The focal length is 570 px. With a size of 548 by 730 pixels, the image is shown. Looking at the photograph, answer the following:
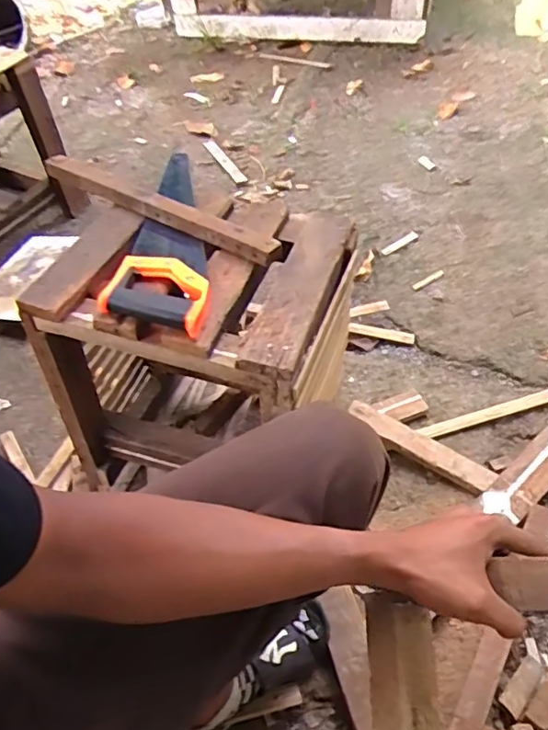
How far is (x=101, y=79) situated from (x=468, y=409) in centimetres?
188.0

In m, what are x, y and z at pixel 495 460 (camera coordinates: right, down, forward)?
(0.388, 0.167, 1.004)

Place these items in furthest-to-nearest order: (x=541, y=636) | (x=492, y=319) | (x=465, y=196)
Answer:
(x=465, y=196)
(x=492, y=319)
(x=541, y=636)

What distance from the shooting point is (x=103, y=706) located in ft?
1.403

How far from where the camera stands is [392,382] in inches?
44.08

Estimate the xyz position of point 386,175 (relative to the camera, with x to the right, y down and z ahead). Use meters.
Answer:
(0.312, -0.527, 1.594)

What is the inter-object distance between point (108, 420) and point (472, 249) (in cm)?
94.2

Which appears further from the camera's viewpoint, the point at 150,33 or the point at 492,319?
the point at 150,33

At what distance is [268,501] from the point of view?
46.9cm

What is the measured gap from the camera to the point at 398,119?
1792 mm

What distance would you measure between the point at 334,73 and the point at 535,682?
2.039 m

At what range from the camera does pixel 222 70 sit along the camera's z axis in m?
2.147

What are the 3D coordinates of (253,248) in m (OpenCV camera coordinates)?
(-0.026, -0.147, 0.726)

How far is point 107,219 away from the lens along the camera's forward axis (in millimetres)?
821

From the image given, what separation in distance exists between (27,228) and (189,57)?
44.70 inches

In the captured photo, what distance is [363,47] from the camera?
2.066 m

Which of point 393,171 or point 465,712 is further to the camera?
point 393,171

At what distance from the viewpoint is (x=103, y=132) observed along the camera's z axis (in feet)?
6.213

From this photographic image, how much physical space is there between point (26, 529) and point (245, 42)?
7.477 ft

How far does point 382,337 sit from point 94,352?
624mm

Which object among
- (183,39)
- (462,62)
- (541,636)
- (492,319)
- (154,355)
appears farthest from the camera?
(183,39)

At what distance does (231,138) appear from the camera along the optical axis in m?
1.822

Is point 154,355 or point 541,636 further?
point 541,636
